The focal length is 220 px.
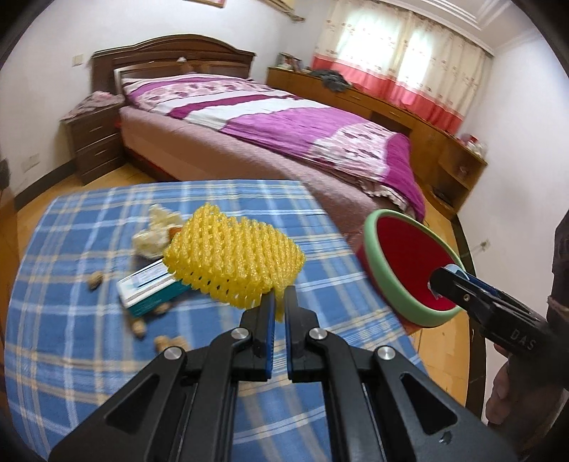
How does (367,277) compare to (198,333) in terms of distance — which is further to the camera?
(367,277)

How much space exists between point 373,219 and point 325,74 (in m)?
3.104

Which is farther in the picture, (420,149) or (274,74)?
(274,74)

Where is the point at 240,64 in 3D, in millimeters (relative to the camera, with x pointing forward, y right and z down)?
(2093, -525, -2147)

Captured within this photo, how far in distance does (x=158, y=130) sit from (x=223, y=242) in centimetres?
120.4

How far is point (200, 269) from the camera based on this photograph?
0.100m

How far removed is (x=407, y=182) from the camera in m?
0.676

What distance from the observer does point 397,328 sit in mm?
250

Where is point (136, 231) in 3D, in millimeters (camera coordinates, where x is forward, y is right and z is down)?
(268, -212, -4)

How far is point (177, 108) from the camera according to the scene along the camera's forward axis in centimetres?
103.0

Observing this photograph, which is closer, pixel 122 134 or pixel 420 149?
pixel 122 134

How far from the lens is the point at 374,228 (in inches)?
12.92

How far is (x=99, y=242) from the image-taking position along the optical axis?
233 mm

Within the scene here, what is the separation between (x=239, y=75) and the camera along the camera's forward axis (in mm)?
2168

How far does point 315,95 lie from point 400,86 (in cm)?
126.8

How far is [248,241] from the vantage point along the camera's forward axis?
0.124m

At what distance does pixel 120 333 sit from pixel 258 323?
19.4 cm
